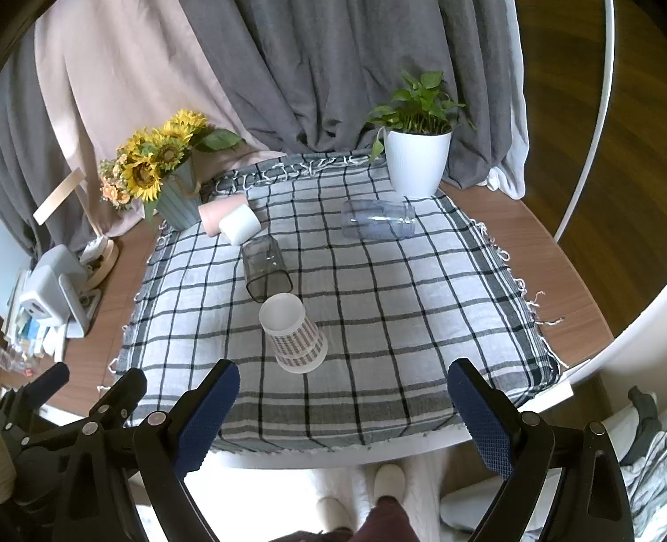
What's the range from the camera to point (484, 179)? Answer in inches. 21.4
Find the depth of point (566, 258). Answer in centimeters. 39.9
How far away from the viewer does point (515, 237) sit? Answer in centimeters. 45.0
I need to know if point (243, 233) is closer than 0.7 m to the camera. Yes.
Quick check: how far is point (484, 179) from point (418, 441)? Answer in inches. 23.2
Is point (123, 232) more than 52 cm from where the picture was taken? Yes.
